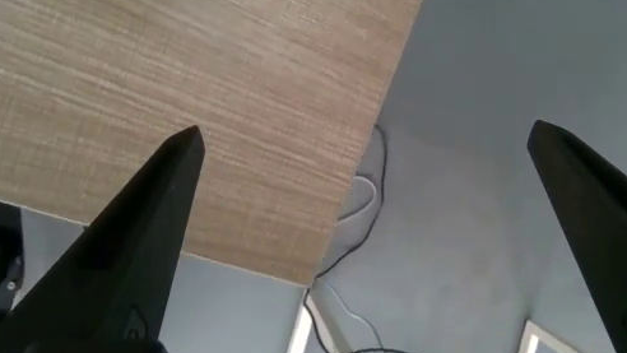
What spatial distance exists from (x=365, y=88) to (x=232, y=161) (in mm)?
95

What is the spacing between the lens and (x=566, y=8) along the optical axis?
113.9 cm

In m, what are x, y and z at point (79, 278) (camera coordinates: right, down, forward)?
(-0.041, 0.018, 0.075)

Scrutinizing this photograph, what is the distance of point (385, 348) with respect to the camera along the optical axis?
1080mm

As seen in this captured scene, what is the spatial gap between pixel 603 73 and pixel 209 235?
53.76 inches

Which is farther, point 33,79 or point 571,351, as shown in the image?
point 571,351

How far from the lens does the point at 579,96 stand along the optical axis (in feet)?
3.86

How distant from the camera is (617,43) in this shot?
1196 mm

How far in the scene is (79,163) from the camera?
0.763 feet

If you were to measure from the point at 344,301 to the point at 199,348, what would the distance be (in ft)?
1.14

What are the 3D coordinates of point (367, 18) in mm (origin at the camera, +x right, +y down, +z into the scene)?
(35, -102, 262)

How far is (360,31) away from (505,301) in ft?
3.73

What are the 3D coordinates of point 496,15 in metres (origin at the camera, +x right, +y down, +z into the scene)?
(0.495, -0.435, 1.086)

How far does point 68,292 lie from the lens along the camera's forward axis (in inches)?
2.87

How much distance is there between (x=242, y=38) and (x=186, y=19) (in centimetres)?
3.2

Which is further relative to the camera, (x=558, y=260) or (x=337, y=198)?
(x=558, y=260)

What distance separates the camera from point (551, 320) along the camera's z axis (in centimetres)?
121.8

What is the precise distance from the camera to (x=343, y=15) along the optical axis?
10.13 inches

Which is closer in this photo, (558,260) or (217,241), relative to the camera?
(217,241)

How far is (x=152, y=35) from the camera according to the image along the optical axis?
9.11 inches

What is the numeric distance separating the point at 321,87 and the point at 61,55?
5.65 inches
